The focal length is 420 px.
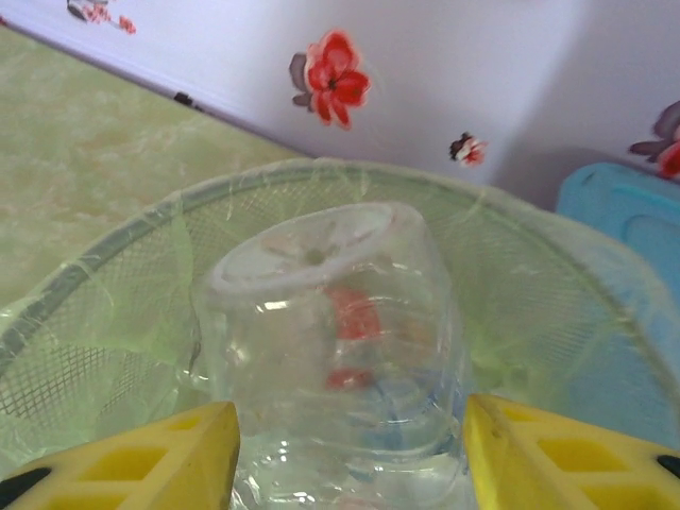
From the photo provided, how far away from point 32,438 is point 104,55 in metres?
0.537

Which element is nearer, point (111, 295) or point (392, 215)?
point (111, 295)

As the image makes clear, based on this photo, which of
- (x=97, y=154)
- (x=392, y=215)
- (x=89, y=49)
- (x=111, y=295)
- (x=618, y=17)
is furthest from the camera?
(x=89, y=49)

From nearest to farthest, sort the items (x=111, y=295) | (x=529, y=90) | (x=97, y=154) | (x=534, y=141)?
1. (x=111, y=295)
2. (x=529, y=90)
3. (x=534, y=141)
4. (x=97, y=154)

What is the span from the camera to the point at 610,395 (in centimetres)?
16.1

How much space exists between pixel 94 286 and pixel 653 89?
384 millimetres

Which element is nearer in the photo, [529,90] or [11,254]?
[529,90]

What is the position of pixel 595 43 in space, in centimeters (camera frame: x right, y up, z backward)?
(18.2, 15.3, -29.5)

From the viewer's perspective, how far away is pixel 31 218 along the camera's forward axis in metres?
0.449

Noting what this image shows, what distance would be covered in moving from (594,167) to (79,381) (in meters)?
0.366

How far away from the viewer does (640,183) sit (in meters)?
0.324

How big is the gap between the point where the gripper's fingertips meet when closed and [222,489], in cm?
3.0

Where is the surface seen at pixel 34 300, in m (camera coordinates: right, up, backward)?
(-0.110, -0.016, -0.145)

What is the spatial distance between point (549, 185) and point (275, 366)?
0.346m

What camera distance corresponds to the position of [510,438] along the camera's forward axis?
0.228 feet

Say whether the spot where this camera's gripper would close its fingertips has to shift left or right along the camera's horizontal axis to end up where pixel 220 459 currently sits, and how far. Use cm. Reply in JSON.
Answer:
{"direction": "left", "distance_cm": 2.6}

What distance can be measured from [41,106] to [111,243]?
1.593 feet

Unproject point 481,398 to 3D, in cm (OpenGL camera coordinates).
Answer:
(2.9, -3.0, -8.6)

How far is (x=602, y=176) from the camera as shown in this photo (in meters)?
0.321

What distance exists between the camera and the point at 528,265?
17.2 cm

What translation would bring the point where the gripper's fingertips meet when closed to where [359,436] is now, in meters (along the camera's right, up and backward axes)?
(0.006, -0.052, -0.110)

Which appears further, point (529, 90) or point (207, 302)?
point (529, 90)

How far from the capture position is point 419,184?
0.593 ft

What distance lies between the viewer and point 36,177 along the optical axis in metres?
0.468

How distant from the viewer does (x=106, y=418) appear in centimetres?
18.8

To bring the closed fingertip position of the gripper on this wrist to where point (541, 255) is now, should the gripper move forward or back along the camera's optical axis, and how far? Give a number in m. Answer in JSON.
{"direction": "forward", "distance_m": 0.077}

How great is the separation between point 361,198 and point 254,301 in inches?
3.09
